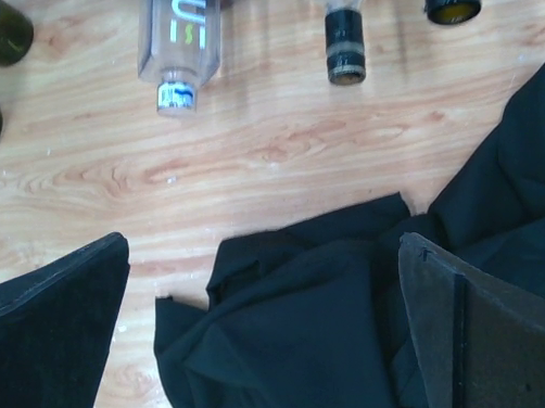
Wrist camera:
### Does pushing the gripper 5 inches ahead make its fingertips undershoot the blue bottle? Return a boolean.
True

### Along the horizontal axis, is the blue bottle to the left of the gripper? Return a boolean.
True

